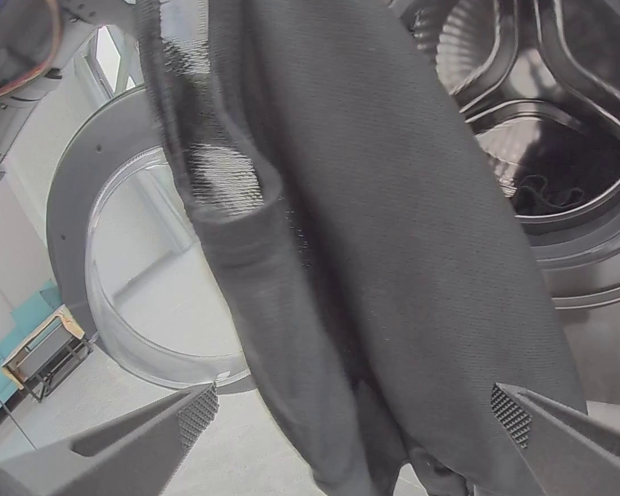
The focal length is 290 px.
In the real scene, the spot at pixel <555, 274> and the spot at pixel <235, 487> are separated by 735 mm, point to point.
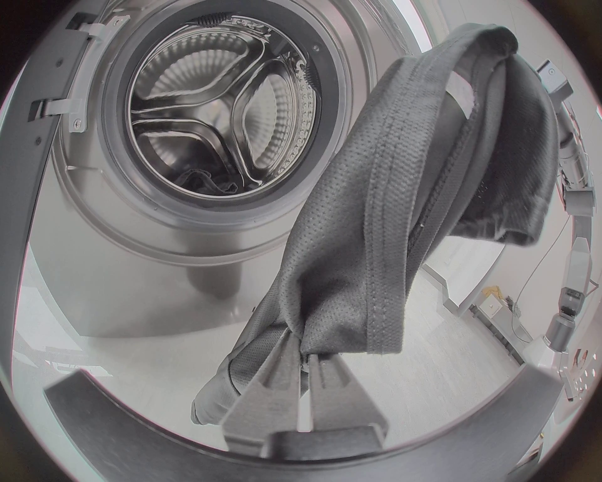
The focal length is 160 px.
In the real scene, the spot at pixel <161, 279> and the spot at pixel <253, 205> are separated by 187 mm, point to point.
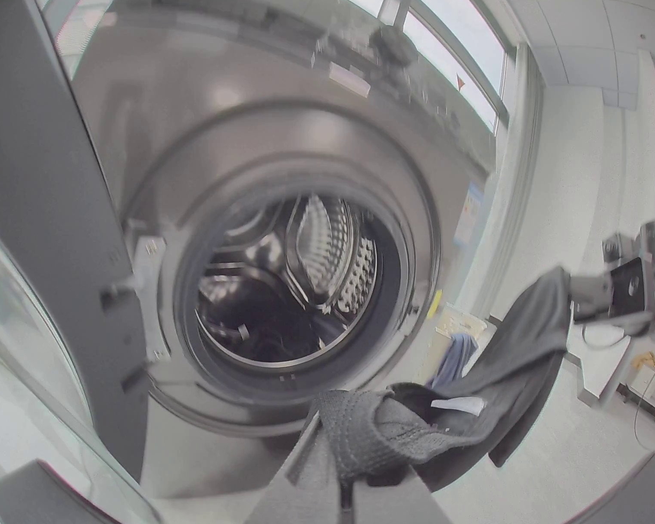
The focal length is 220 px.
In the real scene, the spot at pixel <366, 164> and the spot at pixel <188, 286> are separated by 228 mm, point to point.
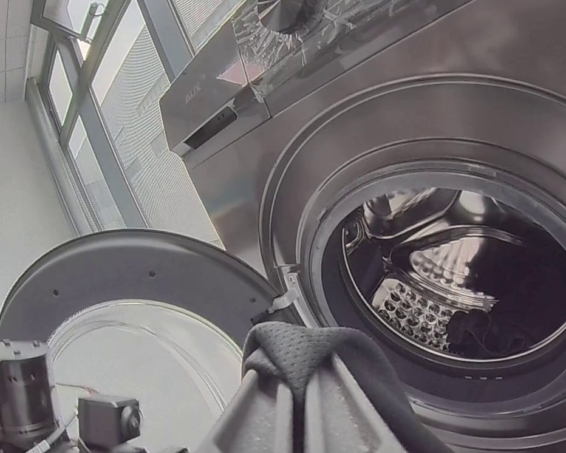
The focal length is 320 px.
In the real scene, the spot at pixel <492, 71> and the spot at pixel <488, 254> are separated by 450 mm, point to point.
